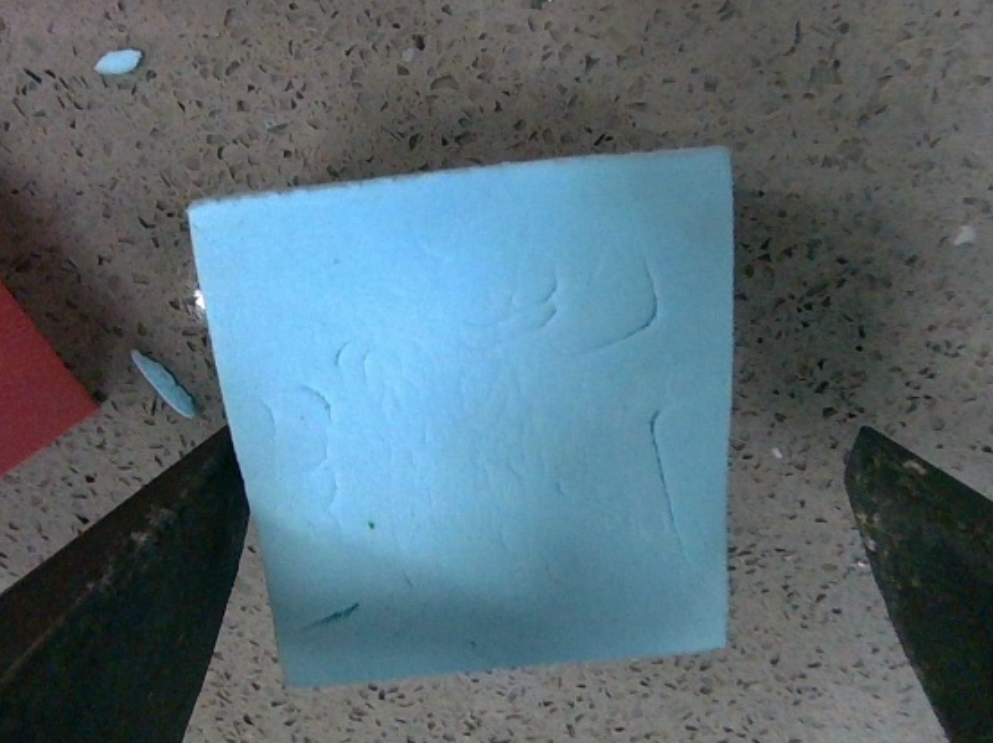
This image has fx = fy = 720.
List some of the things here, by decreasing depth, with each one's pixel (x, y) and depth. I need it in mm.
blue foam scrap: [162, 381]; 133 mm
light blue foam block: [478, 419]; 76 mm

